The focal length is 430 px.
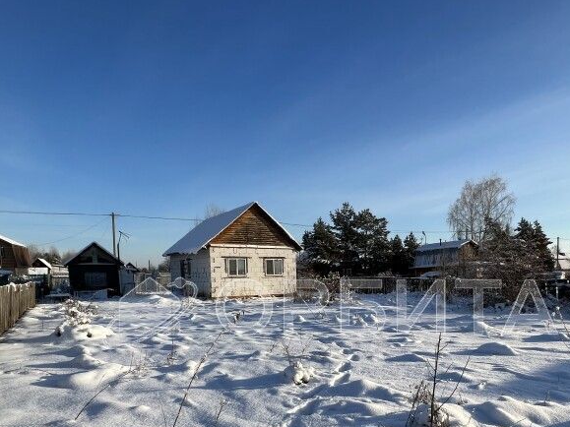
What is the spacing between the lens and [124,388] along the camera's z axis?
4.83m

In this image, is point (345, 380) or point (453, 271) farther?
point (453, 271)

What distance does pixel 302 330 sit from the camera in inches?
357

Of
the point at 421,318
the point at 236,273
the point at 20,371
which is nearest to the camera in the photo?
the point at 20,371

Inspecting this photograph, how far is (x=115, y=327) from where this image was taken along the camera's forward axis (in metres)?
10.4

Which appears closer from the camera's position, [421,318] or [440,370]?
[440,370]

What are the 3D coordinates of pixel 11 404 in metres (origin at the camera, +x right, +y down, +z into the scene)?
(-2.57, 1.84, 4.42)

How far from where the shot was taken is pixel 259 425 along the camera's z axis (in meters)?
3.61

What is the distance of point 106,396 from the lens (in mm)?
4521

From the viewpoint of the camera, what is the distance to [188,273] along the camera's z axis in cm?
2227

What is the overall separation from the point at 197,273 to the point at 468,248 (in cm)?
1307

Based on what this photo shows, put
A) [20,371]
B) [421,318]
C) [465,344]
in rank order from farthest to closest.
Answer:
[421,318] → [465,344] → [20,371]

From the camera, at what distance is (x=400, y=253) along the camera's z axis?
32.4 metres

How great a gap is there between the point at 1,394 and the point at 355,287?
17.3m

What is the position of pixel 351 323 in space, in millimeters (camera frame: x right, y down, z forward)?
(1605, 2574, 9907)

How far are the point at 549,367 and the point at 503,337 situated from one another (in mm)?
2609

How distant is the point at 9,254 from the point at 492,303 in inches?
1524

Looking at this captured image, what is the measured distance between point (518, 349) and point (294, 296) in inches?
518

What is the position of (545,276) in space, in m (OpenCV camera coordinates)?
(8.82, 2.17, 13.65)

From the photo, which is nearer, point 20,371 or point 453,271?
point 20,371

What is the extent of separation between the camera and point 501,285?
1279 cm

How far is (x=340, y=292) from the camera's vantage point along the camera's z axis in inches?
681

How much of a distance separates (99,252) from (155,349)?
75.1ft
